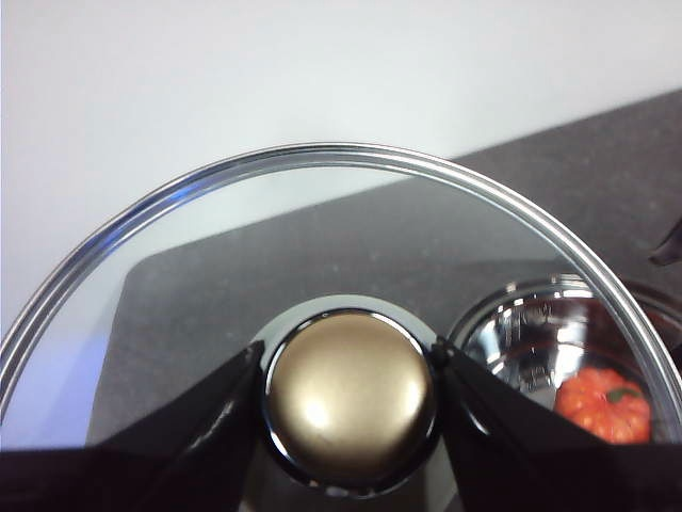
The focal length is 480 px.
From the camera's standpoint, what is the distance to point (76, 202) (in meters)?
0.81

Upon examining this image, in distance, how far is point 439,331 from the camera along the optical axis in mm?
632

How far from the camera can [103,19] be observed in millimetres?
663

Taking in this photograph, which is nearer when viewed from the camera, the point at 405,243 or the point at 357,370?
the point at 357,370

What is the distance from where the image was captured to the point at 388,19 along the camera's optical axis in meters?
0.75

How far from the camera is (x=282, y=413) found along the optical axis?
0.10 metres

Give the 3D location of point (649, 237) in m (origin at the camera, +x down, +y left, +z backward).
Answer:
(-0.027, -0.412, -0.668)

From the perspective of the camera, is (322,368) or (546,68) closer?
(322,368)

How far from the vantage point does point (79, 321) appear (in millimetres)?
855

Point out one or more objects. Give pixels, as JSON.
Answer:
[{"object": "glass lid", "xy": [321, 236]}]

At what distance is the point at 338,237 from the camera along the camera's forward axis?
0.82m

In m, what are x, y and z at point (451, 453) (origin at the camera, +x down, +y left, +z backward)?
(0.045, -0.023, -0.111)

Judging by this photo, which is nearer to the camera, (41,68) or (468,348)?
(468,348)

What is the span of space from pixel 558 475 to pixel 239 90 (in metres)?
0.78

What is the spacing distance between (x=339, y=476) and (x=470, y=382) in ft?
0.11

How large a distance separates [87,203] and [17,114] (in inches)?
6.52

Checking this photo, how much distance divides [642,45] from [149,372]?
3.256 ft

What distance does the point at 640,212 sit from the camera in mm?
709
